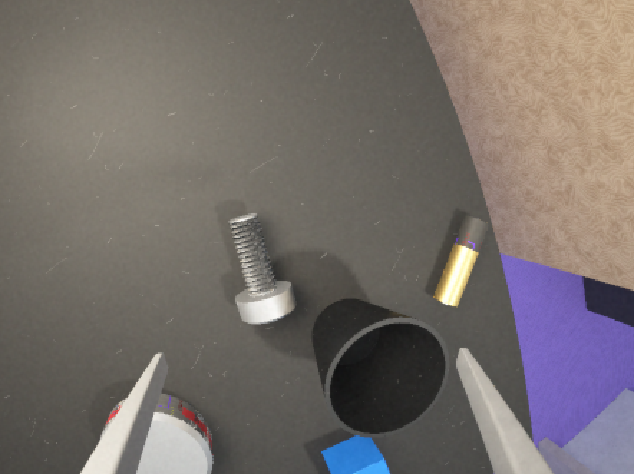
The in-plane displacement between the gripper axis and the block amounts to 36 mm right and 196 mm down.
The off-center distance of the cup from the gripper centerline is 49 mm right.
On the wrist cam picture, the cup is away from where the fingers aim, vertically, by 128 mm down.
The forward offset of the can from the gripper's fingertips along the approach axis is 60 mm.
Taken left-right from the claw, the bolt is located 32 mm left.
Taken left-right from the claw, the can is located 98 mm left.
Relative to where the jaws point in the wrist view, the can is 156 mm down.
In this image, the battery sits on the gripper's right.
